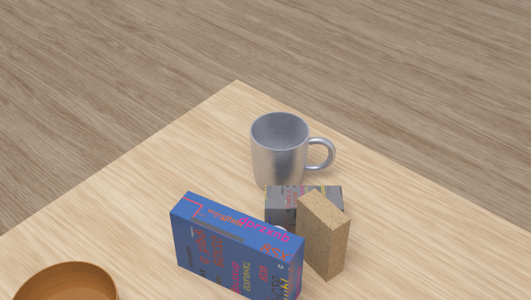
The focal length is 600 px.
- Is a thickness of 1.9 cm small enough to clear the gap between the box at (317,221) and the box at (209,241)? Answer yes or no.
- yes
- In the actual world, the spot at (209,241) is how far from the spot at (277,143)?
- ~22.8 cm
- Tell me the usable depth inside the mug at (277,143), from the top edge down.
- ~8.1 cm
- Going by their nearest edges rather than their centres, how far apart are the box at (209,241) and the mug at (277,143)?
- ~11.5 cm
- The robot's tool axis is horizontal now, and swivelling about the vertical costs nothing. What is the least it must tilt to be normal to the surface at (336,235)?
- ~0°
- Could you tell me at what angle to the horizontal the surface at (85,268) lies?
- ~87°
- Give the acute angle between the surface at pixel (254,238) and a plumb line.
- ~90°
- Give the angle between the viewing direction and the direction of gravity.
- ~47°
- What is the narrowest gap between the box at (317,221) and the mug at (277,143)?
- ~7.9 cm
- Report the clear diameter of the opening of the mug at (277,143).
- ~7.4 cm
